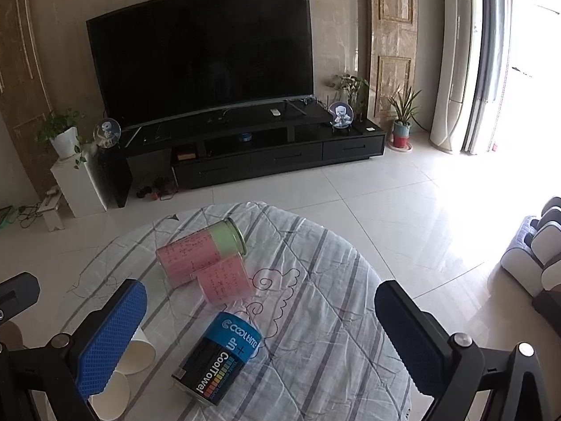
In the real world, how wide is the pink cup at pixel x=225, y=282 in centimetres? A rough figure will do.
7 cm
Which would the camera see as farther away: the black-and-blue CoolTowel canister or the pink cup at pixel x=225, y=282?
The pink cup
